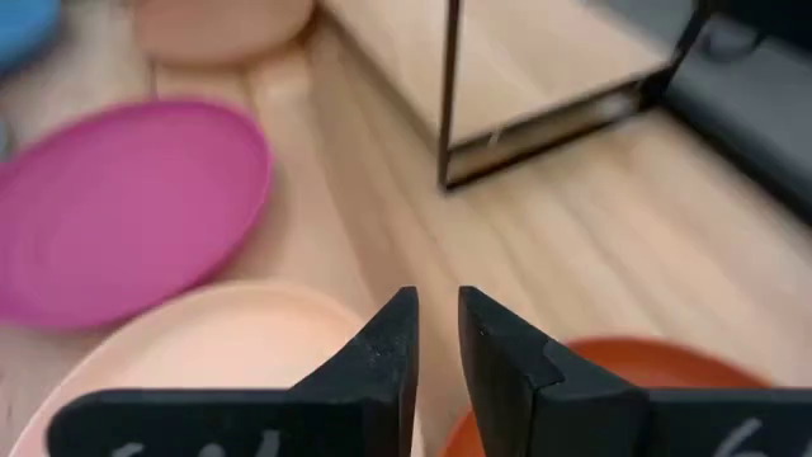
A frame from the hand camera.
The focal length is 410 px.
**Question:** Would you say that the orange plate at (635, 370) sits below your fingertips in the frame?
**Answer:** yes

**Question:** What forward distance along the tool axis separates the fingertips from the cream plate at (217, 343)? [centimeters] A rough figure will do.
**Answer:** 10 cm

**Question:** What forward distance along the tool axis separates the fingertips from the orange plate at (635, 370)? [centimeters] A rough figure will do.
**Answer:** 7 cm

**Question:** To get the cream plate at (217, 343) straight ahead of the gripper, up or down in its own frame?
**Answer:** down

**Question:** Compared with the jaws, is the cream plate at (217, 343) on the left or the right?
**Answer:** left

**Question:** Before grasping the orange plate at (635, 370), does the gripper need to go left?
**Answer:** no

